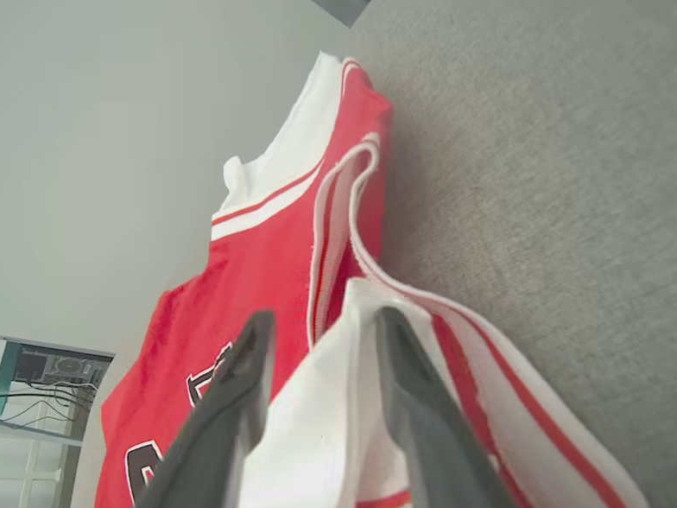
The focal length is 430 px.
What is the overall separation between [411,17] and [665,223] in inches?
6.45

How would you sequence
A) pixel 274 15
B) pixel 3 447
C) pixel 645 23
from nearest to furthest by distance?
pixel 645 23 → pixel 274 15 → pixel 3 447

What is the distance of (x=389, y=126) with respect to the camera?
15.6 cm

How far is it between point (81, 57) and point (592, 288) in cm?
62.4

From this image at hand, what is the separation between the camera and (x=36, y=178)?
647mm

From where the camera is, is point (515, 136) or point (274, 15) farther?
point (274, 15)

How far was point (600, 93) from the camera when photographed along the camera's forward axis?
0.12 meters

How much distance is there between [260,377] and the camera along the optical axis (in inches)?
3.46

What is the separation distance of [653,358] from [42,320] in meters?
1.11

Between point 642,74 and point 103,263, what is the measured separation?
2.905 ft

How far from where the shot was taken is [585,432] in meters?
0.09

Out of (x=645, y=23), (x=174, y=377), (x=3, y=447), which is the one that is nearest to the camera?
(x=645, y=23)

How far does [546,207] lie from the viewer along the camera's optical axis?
0.12 metres

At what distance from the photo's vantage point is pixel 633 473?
84 mm

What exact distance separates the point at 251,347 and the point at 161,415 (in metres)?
0.22

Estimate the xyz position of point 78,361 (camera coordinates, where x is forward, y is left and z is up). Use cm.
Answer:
(158.0, 101.1, -41.6)

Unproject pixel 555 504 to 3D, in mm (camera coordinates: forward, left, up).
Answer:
(88, -46, -53)

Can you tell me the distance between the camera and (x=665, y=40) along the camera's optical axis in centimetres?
10.9

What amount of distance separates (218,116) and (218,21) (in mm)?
129

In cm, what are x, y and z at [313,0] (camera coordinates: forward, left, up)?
(52.5, 3.1, 30.2)

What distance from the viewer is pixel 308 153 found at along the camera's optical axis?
23.2cm

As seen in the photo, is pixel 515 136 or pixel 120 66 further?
pixel 120 66

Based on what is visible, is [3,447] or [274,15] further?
[3,447]
